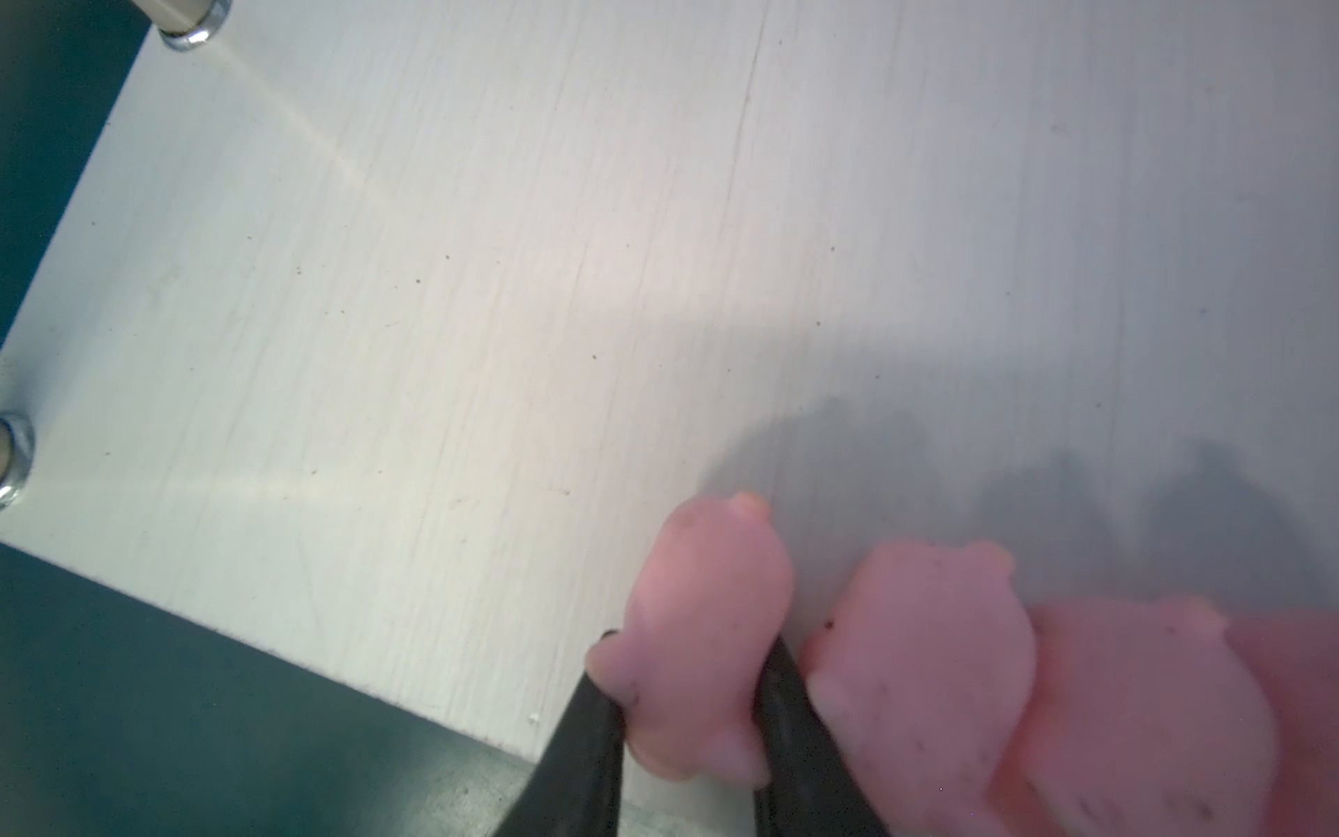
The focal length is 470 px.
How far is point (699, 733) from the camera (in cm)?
7.5
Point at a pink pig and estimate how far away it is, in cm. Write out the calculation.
Location: (918, 664)
Endpoints: (807, 689), (1030, 689)
Apparent span = 1030 - 807 = 223 px
True span ≈ 3.2 cm
Distance from the camera = focal length · true span / apparent span = 470 · 3.2 / 223 = 6.7 cm
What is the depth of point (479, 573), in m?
0.113
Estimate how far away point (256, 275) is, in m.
0.142
